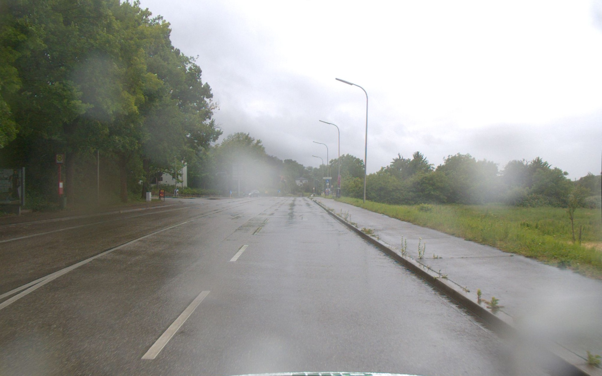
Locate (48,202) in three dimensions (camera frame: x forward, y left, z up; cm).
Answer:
(2995, 1523, -98)

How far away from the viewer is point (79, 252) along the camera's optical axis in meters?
11.5

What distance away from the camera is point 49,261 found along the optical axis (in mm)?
10239

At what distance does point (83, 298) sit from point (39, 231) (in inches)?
508

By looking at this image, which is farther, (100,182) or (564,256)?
(100,182)

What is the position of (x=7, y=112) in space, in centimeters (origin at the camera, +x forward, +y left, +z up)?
(1771, 1044, 242)

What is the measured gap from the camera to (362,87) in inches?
1446

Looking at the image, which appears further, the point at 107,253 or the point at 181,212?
the point at 181,212

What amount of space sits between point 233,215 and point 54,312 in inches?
817

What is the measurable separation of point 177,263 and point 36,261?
9.46 feet

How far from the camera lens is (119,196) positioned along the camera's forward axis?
42276 mm

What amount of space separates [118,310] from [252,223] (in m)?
14.9

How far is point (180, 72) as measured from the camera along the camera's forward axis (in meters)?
42.0

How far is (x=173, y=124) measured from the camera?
1594 inches

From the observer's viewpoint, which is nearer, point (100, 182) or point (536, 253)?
point (536, 253)

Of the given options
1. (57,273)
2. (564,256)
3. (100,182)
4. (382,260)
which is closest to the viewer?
(57,273)

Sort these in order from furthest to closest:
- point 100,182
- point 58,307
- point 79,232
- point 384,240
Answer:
point 100,182 > point 79,232 > point 384,240 > point 58,307

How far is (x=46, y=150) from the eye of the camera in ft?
112

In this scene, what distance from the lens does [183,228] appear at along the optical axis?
60.5 feet

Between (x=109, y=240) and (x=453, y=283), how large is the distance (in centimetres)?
991

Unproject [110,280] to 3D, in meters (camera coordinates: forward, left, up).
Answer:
(8.09, 3.13, -1.45)

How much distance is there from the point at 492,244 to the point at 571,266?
3.38 meters

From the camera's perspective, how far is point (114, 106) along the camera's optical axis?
22227 mm
